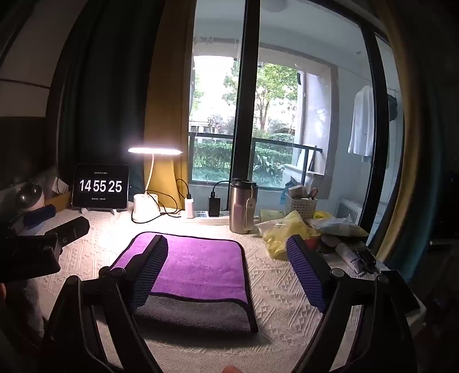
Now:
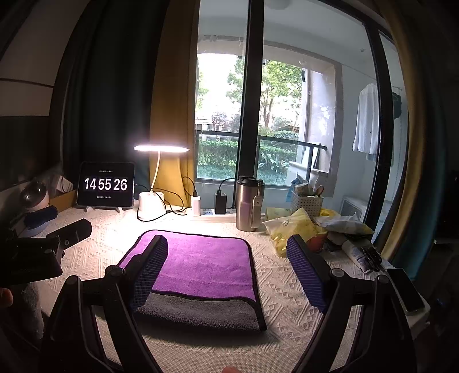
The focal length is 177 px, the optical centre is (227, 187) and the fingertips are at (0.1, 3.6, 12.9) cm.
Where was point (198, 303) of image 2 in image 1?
[190, 304]
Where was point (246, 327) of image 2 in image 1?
[237, 329]
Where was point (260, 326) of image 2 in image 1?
[252, 327]
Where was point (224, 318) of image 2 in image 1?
[215, 319]
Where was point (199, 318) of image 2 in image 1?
[190, 319]
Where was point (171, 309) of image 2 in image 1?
[163, 310]
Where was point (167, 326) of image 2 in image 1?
[158, 327]
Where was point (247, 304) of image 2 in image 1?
[239, 306]
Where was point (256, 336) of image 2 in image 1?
[248, 338]
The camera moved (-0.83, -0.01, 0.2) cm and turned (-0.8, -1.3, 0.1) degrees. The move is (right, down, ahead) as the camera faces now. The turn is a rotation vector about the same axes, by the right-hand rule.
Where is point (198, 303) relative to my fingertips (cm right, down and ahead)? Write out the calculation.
In image 1: (190, 304)
Lens distortion: too large to triangulate
Depth ≈ 25.0 cm
Right of the camera ≈ -4.8 cm
Down from the camera ≈ 19.5 cm
Offset = (right, down, depth) − fingertips = (-4.8, 19.5, 25.0) − (0.1, 3.6, 12.9) = (-4.9, 15.9, 12.1) cm
Between the fingers? no
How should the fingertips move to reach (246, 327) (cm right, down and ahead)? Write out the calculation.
In image 1: (237, 329)
Lens distortion: too large to triangulate
Depth ≈ 19.7 cm
Right of the camera ≈ 2.8 cm
Down from the camera ≈ 20.4 cm
Offset = (right, down, depth) − fingertips = (2.8, 20.4, 19.7) − (0.1, 3.6, 12.9) = (2.7, 16.8, 6.8) cm
Between the fingers? no
